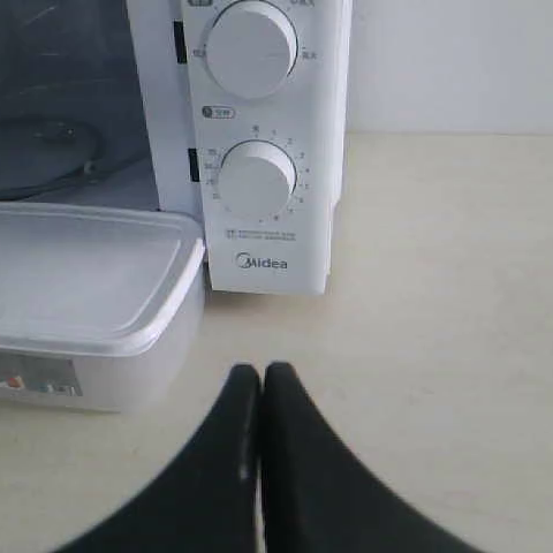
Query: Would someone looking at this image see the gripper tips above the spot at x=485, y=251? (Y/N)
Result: N.
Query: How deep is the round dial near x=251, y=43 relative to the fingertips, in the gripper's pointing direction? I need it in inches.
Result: About 8.0 in.
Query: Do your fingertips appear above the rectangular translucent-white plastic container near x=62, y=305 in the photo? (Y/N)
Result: N.
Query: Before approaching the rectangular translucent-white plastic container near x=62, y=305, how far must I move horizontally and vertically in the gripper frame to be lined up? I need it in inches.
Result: Left 4.5 in, down 2.8 in.
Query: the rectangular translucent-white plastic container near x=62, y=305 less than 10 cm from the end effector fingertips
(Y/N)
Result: N.
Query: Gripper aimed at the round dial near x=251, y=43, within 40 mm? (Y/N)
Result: N.
